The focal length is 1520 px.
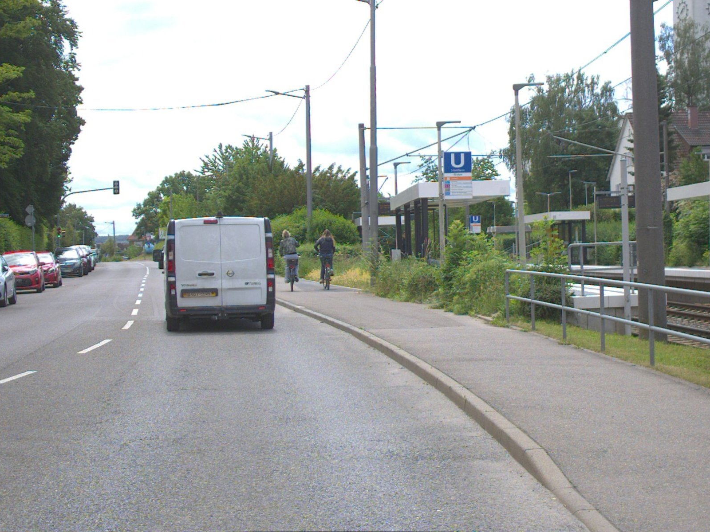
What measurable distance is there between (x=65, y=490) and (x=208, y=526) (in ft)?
4.71

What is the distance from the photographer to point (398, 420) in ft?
41.2

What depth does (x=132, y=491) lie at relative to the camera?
30.0 ft

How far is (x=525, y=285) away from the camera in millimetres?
28636

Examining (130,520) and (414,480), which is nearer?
(130,520)

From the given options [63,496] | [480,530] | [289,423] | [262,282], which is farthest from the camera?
[262,282]

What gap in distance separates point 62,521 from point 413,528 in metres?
1.89

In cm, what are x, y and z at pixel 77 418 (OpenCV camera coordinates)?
(-236, 129, 1292)

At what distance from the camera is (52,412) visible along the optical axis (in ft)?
44.0

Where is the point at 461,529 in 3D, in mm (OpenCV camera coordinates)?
(563, 1385, 8056)

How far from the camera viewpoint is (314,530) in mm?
7962

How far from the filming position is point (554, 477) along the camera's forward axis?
9.29 meters

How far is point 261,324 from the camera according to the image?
27.1m

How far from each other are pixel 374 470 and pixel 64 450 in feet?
7.97

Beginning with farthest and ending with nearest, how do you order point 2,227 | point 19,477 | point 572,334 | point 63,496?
point 2,227
point 572,334
point 19,477
point 63,496

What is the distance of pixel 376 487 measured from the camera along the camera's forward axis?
9.34 metres

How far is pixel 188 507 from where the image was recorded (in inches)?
337

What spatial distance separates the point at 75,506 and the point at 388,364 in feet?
32.1

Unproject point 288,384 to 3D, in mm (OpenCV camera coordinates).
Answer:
(-693, 1224, 15851)

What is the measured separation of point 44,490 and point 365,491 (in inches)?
77.1

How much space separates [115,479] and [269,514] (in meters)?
1.44

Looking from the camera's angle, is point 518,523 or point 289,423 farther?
point 289,423
